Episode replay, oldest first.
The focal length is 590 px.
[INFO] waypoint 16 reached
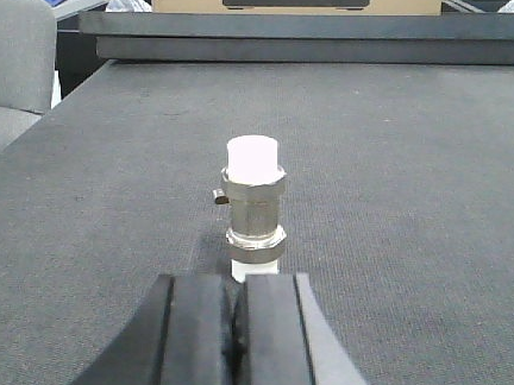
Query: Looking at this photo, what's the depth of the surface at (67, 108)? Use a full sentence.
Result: Relative to the camera, the surface at (67, 108) sits at a depth of 74.2cm.
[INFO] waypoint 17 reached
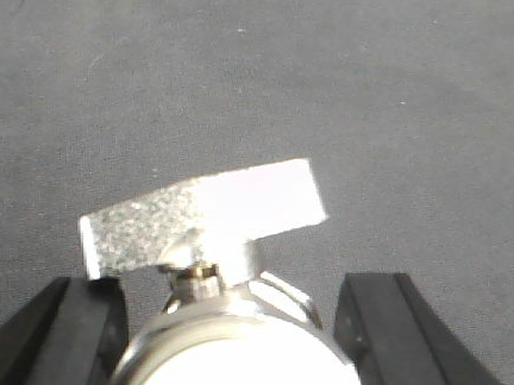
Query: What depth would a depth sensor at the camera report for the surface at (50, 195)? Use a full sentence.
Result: The distance between the lens and the surface at (50, 195) is 46.1cm.
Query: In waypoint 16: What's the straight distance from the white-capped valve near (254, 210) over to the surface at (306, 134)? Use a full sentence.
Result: The actual distance between the white-capped valve near (254, 210) and the surface at (306, 134) is close to 31.9cm.
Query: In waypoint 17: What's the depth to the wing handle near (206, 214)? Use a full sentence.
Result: By my estimate, the wing handle near (206, 214) is 10.4cm from the camera.
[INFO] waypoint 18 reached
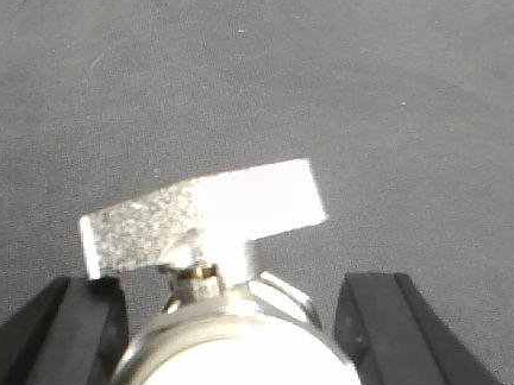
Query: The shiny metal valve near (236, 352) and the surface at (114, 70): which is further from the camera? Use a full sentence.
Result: Of the shiny metal valve near (236, 352) and the surface at (114, 70), the more distant from the viewpoint is the surface at (114, 70).
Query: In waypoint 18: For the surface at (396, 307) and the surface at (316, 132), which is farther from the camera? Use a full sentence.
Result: Looking at the surface at (396, 307) and the surface at (316, 132), the one further back is the surface at (316, 132).
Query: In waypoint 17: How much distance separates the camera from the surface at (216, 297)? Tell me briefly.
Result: The scene depth at the surface at (216, 297) is 10.2cm.
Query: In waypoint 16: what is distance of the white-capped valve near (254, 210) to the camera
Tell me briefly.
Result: The depth of the white-capped valve near (254, 210) is 36.1cm.
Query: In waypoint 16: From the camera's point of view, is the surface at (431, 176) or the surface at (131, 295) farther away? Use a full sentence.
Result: Between the surface at (131, 295) and the surface at (431, 176), the one lying at greater depth is the surface at (431, 176).
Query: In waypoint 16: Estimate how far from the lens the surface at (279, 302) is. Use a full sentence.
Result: The surface at (279, 302) has a depth from the camera of 9.6cm.
